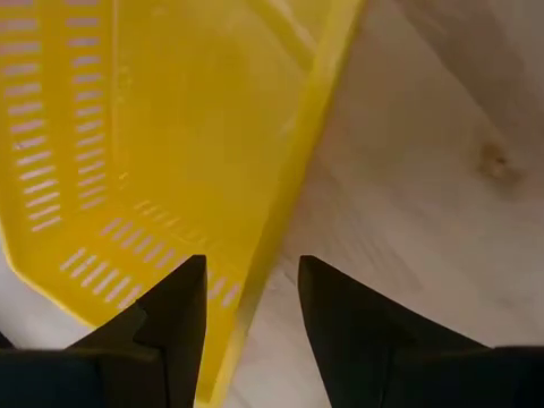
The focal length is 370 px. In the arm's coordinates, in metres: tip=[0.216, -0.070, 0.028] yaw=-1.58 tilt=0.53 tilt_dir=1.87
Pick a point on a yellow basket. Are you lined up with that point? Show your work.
Yellow basket: at (146, 101)
Where the gripper would land: (260, 271)
Error right in the image ≈ -0.073 m
Error up in the image ≈ 0.034 m
Image right, in the arm's axes = (cos(yaw), sin(yaw)) = (cos(-1.58), sin(-1.58)) = (-0.009, -1.000)
Image up, in the arm's axes = (-sin(yaw), cos(yaw)) = (1.000, -0.009)
Move = error right * image right + error up * image up = -0.073 * (-0.009, -1.000) + 0.034 * (1.000, -0.009) = (0.035, 0.073) m
Target = tip + move = (0.216, -0.070) + (0.035, 0.073) = (0.251, 0.003) m
Length of the move = sqrt(0.035^2 + 0.073^2) = 0.081 m
Lined up (within 0.02 m)? 0.081 >= 0.02, so no
